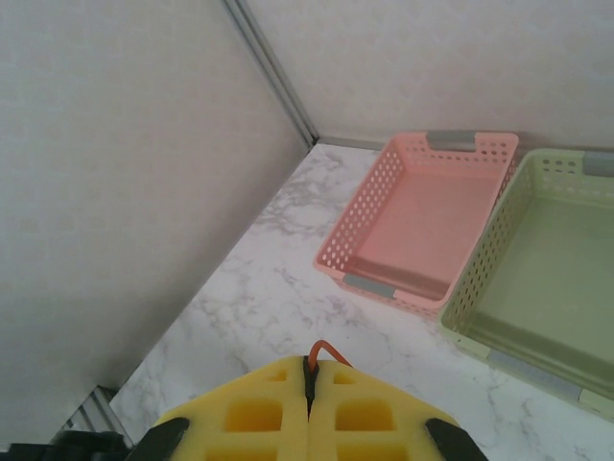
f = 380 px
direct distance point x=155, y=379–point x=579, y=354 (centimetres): 65.0
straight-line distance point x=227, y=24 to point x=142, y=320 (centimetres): 62.3
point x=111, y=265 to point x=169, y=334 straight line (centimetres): 17.3
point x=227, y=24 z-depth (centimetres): 74.9
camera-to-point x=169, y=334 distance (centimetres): 74.4
